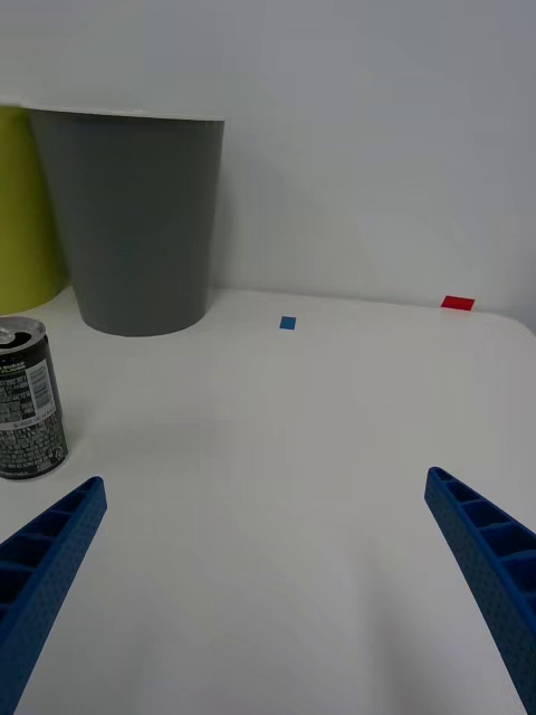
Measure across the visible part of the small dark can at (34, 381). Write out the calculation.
True size ~ 10.9 cm
Edges: (34, 320), (34, 476)
Size in the image = 476 - 320 = 156 px
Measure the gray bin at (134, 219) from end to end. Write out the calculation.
True size ~ 22.8 cm
Edges: (113, 333), (127, 116)
Size in the image = sqrt((127 - 113)**2 + (333 - 116)**2) = 217 px
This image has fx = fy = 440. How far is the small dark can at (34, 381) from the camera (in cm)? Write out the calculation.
Depth = focal length * true size / size in the image = 440 * 10.9 / 156 = 30.7 cm
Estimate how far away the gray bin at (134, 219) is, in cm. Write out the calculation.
Depth = focal length * true size / size in the image = 440 * 22.8 / 217 = 46.2 cm
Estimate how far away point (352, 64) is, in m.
0.507
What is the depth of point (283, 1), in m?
0.482
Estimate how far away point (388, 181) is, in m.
0.571
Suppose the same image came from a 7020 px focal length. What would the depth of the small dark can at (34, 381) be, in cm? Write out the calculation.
Depth = focal length * true size / size in the image = 7020 * 10.9 / 156 = 490.5 cm
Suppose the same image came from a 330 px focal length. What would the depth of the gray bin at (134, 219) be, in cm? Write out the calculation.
Depth = focal length * true size / size in the image = 330 * 22.8 / 217 = 34.7 cm
